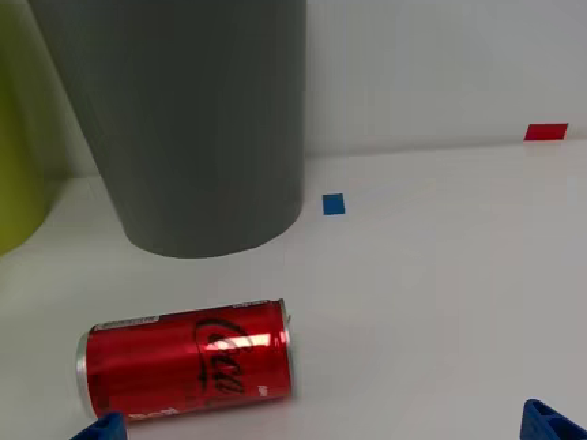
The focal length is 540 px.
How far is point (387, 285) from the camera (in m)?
0.376
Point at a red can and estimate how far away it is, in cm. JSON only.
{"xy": [185, 357], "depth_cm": 26.1}
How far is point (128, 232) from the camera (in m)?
0.431
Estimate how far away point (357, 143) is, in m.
0.558
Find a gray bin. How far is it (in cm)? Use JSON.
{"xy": [183, 70], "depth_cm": 32.8}
